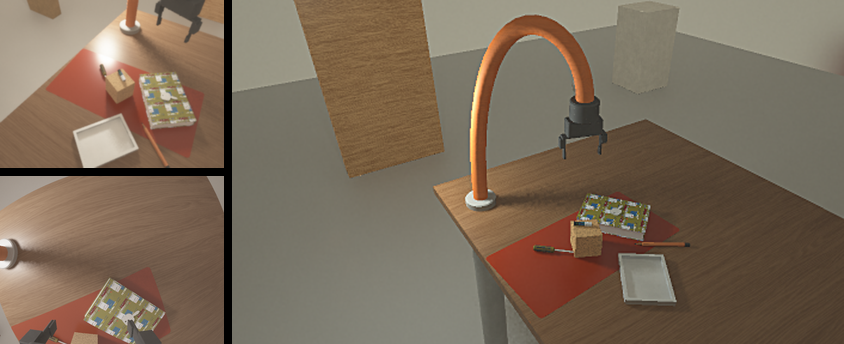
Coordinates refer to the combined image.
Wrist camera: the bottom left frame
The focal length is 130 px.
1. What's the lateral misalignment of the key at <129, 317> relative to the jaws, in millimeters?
Should be 86 mm to the right.
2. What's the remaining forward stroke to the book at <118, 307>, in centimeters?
About 15.3 cm.
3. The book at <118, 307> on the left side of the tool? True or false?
false
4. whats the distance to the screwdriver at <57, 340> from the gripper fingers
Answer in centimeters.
24.7 cm away.
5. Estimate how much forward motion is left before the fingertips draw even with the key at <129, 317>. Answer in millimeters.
The key at <129, 317> is 149 mm ahead.
